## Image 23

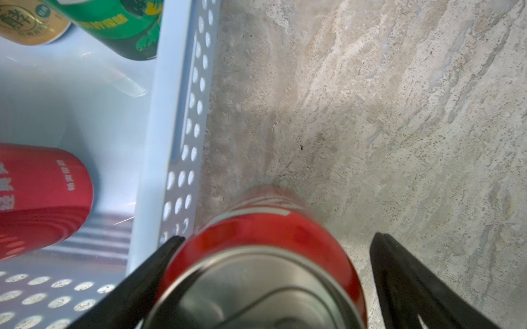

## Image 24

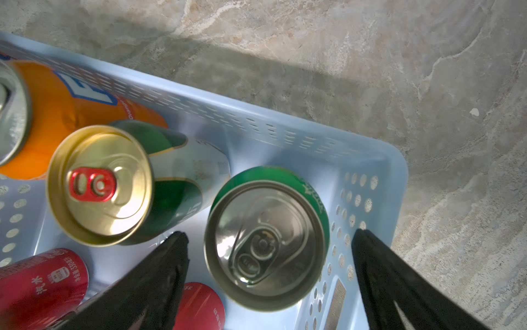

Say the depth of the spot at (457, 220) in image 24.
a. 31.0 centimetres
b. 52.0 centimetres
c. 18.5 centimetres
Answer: c
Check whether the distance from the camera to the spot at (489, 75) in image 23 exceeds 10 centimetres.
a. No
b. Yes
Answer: b
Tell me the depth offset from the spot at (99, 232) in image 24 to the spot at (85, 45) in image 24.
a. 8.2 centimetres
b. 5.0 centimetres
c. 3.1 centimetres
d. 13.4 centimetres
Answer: d
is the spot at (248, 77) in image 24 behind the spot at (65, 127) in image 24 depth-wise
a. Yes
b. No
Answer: a
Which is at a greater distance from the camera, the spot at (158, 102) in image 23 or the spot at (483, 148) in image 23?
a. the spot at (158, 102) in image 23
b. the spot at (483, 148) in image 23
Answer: b
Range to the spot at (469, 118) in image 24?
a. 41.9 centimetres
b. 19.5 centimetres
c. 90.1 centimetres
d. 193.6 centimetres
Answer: b
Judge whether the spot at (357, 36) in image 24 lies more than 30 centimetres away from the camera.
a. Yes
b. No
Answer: b
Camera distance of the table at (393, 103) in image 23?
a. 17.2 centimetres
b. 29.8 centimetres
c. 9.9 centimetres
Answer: a
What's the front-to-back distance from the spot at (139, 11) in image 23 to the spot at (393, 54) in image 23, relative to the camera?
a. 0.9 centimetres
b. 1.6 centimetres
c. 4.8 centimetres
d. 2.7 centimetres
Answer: c
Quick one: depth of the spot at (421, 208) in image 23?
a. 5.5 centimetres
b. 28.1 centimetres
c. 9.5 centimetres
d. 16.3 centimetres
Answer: d
